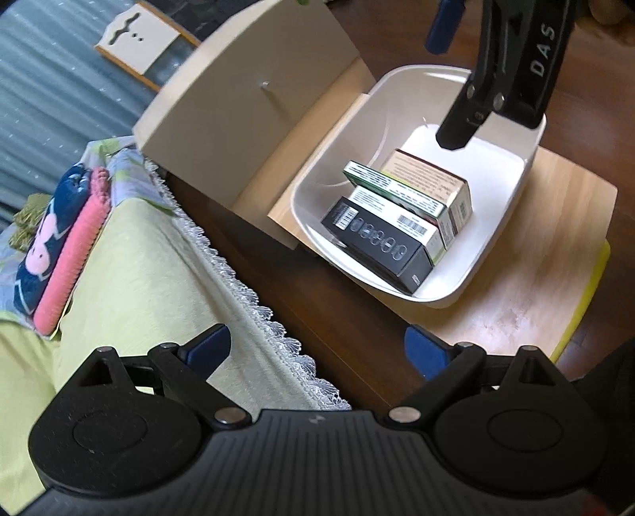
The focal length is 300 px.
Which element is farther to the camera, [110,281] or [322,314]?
[322,314]

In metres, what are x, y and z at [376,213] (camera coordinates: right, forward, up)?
(0.062, 0.322, 0.053)

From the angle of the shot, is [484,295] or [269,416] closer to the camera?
[269,416]

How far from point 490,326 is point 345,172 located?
24.6cm

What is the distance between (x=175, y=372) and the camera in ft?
0.249

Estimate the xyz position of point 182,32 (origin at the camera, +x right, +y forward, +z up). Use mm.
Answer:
(-753, 1145, 1257)

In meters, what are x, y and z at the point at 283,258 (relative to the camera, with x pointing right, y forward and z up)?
(-0.092, 0.764, 0.007)

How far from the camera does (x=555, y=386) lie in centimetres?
6.0

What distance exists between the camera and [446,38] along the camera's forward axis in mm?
138

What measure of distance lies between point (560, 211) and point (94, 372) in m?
0.432

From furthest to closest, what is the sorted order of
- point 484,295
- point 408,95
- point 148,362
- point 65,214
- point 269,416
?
point 65,214 > point 408,95 > point 484,295 > point 148,362 > point 269,416

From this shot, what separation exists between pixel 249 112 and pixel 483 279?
1.327 feet

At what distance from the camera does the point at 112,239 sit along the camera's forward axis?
49.4 centimetres

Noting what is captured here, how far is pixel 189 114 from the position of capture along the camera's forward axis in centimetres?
36.5

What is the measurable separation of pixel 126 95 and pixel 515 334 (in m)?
1.841

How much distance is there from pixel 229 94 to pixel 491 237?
0.395m

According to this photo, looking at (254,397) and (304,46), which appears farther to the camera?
(304,46)

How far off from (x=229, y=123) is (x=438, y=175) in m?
0.311

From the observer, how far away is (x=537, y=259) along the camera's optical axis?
0.915 ft

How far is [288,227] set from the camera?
0.487 metres

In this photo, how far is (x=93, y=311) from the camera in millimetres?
407

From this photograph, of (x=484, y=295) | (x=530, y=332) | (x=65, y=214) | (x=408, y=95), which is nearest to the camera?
(x=530, y=332)

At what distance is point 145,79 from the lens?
1.175 meters
